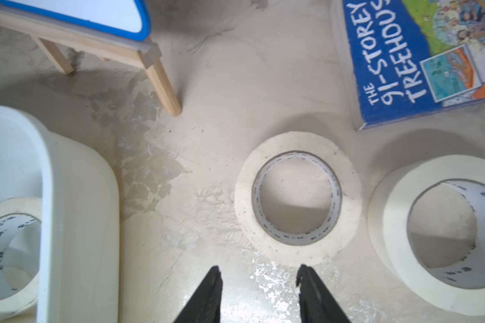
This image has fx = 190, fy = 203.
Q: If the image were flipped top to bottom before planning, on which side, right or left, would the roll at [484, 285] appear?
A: right
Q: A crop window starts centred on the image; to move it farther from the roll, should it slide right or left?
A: left
